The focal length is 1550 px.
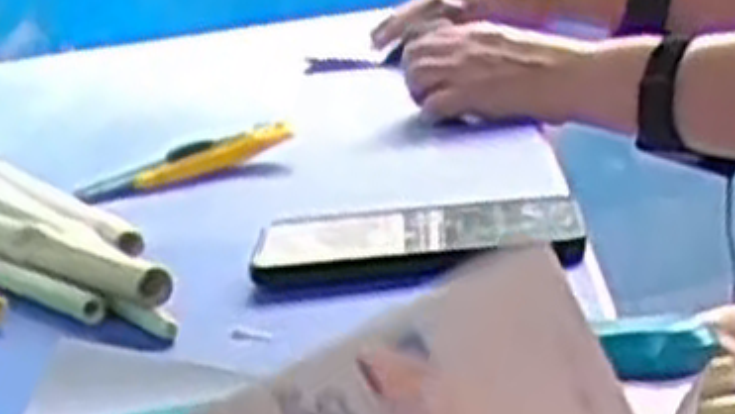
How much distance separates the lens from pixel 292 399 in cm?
41.5

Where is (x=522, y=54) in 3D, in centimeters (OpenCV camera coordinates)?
(10.2, -10.1, 104.3)

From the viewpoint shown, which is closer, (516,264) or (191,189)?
(516,264)

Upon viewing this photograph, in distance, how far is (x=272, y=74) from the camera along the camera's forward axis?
1.33m

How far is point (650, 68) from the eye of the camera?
1042 mm

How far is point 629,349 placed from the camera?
0.56m

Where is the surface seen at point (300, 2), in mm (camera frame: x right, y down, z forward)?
(-105, -318, 2427)

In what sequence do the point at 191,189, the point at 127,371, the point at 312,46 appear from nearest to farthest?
the point at 127,371, the point at 191,189, the point at 312,46

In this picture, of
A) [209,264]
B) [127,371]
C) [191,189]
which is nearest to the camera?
[127,371]

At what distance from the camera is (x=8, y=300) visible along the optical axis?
0.77m

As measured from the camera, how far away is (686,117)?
100.2 centimetres

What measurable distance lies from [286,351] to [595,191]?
1.77m

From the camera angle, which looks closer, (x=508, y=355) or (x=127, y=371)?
(x=508, y=355)

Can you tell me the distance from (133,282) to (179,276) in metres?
0.03

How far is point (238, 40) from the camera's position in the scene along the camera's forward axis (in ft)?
4.49

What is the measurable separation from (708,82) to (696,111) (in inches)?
0.81

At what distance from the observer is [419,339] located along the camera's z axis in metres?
0.41

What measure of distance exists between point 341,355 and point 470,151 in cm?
59.5

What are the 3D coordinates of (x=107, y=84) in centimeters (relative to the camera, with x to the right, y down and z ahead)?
(-22.6, -10.7, 134.5)

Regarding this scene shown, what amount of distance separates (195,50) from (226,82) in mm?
56

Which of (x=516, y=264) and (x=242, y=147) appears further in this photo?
(x=242, y=147)

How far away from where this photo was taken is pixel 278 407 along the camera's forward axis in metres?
0.42

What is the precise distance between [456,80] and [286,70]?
33.1 cm
